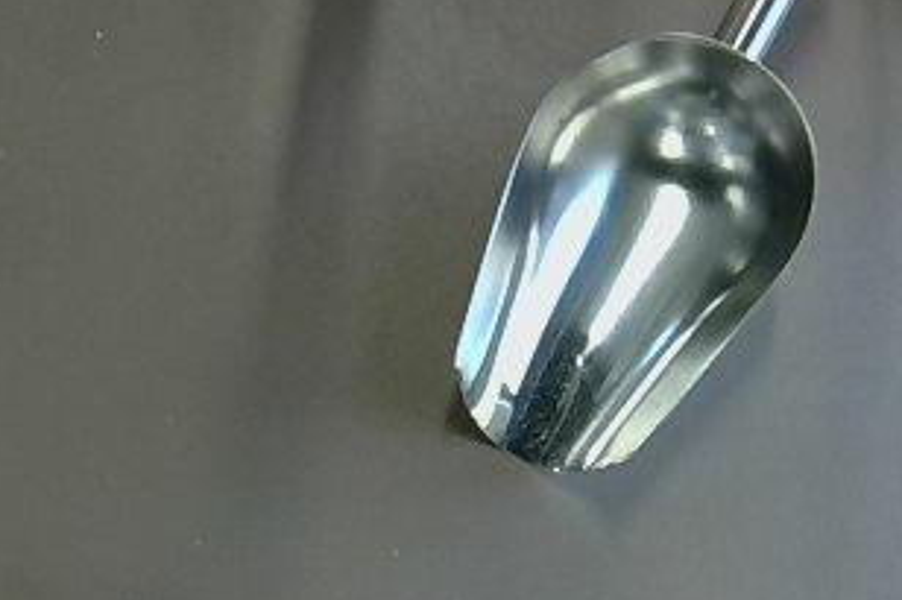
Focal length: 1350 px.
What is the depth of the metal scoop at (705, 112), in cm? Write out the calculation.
Real size ≈ 8.3 cm
Edge pixels: (618, 45), (813, 195)
Size in pixels = sqrt((813 - 618)^2 + (195 - 45)^2) = 246 px
Distance from the camera = focal length * real size / size in pixels = 1350 * 8.3 / 246 = 45.5 cm
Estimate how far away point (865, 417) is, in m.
0.471
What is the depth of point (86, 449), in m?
0.462
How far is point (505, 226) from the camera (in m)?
0.454
